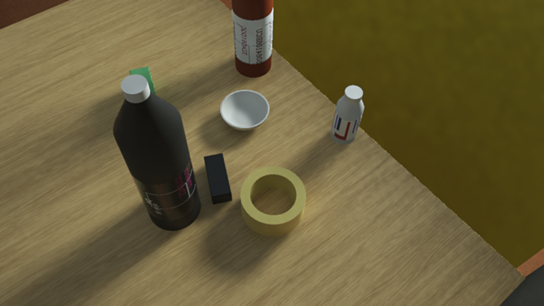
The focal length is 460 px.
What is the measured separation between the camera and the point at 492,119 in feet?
3.506

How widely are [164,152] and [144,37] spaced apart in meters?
0.521

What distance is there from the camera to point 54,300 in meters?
0.701

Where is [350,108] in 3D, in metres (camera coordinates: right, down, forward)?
(0.133, -0.076, 0.793)

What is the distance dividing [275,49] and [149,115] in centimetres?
121.6

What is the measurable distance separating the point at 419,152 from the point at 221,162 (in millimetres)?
747

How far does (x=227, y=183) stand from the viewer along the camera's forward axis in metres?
0.788

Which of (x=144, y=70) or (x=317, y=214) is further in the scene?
(x=144, y=70)

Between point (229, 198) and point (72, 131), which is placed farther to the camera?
point (72, 131)

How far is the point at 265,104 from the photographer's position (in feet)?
2.926

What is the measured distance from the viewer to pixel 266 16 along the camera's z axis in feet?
2.757

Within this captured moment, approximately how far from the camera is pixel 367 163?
85.0cm

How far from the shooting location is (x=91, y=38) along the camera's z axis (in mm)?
1012

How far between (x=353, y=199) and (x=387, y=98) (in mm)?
611

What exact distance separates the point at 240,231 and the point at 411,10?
682mm

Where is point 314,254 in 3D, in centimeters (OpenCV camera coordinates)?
(6.9, 16.5, 75.1)

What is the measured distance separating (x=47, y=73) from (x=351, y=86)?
2.039ft

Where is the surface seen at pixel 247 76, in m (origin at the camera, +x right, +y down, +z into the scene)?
(-0.051, -0.158, 0.960)

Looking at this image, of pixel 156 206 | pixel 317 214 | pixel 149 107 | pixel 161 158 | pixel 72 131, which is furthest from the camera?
pixel 72 131

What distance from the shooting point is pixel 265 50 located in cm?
91.0

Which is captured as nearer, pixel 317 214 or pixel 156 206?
pixel 156 206

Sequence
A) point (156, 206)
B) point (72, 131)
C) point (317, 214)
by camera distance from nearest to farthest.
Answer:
point (156, 206) → point (317, 214) → point (72, 131)

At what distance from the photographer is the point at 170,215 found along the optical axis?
2.367ft
